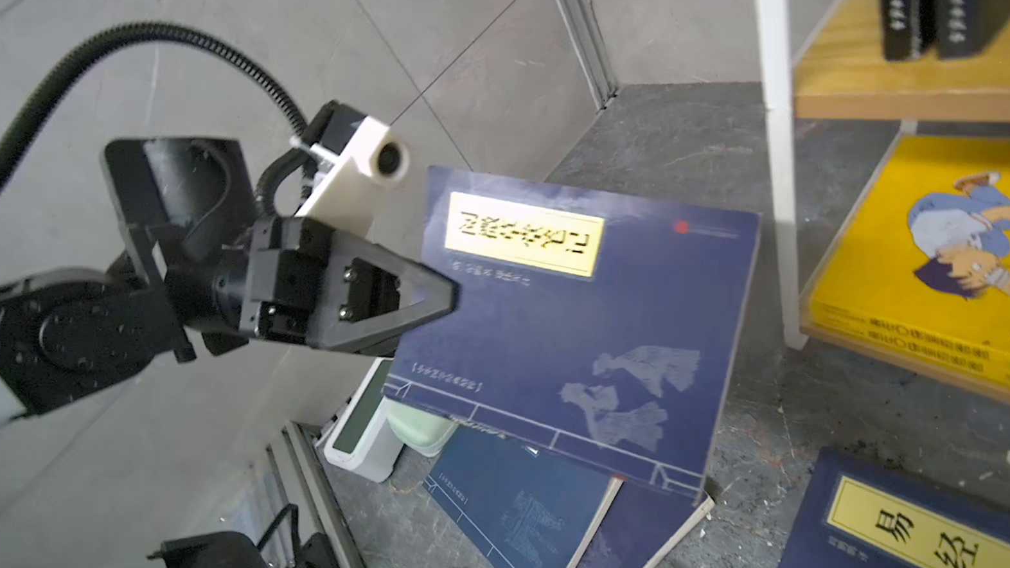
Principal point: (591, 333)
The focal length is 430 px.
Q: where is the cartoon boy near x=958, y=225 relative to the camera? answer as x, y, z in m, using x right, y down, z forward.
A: 0.250, -0.071, 0.277
